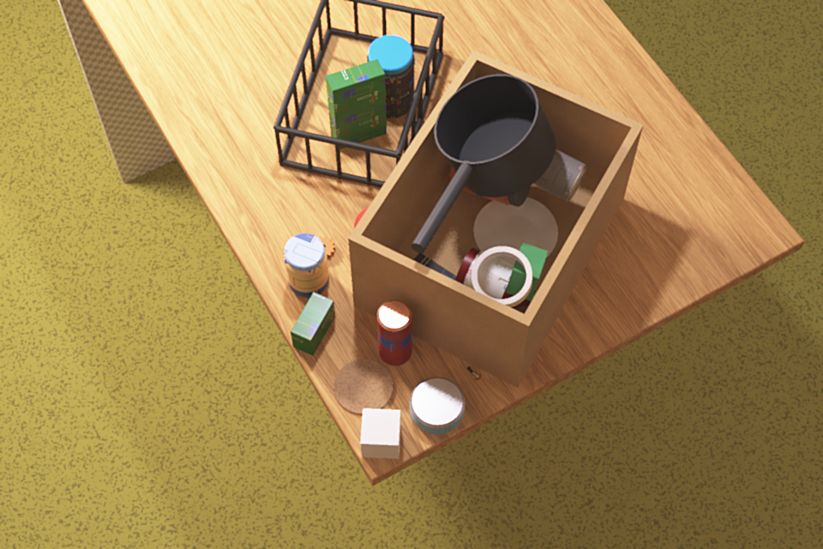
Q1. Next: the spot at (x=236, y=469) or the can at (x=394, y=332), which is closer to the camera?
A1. The can at (x=394, y=332)

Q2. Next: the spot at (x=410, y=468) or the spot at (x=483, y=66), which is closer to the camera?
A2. The spot at (x=483, y=66)

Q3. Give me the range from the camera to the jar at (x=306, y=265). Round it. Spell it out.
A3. Two hundred ten centimetres

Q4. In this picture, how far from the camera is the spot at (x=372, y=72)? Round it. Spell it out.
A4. Two hundred nineteen centimetres

